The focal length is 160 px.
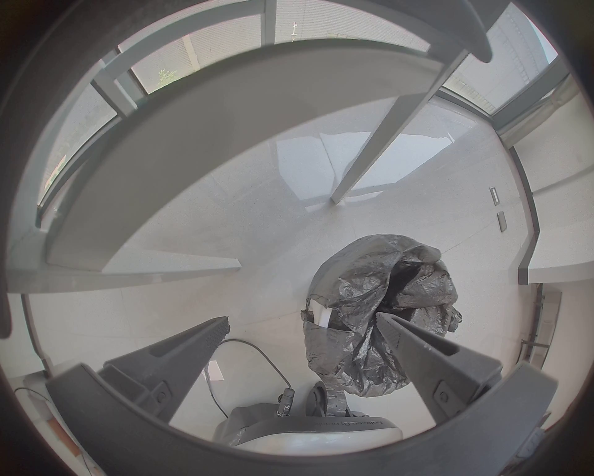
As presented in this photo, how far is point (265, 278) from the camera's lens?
15.86 inches

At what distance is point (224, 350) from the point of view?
0.365 meters

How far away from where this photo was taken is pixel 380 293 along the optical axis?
0.165 metres

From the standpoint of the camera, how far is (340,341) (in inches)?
6.19

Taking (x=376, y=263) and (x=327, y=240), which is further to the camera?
(x=327, y=240)

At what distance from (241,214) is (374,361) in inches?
17.42

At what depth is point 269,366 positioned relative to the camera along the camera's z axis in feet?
1.205

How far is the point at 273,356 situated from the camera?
374 mm

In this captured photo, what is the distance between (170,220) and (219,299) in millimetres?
276

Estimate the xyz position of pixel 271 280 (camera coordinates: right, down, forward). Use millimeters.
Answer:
(-66, 108, 403)

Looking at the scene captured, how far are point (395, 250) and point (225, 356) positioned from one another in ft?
1.587

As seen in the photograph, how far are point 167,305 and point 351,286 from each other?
49.9cm

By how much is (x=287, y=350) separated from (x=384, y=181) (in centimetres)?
59.0

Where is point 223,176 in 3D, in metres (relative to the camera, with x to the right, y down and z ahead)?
(-0.219, -0.186, 0.431)

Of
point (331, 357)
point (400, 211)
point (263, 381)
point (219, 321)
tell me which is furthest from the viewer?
point (400, 211)

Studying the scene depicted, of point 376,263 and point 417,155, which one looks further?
point 417,155

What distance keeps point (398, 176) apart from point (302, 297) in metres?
0.508

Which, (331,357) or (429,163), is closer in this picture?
(331,357)

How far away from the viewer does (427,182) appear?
1.614 ft

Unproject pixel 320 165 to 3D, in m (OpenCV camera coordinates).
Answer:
(0.072, -0.225, 0.459)

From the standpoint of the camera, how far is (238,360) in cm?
36.3

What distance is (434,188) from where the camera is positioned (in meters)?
0.492

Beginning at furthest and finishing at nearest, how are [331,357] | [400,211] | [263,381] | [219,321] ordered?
1. [400,211]
2. [263,381]
3. [331,357]
4. [219,321]
